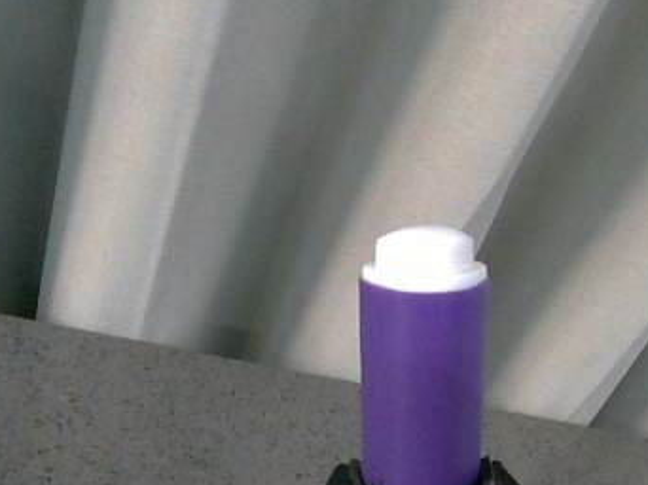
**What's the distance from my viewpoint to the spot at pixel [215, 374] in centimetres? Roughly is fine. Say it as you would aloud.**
thirty-eight centimetres

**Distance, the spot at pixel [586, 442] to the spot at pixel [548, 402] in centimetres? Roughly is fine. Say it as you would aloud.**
four centimetres

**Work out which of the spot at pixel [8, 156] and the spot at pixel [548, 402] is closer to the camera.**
the spot at pixel [8, 156]

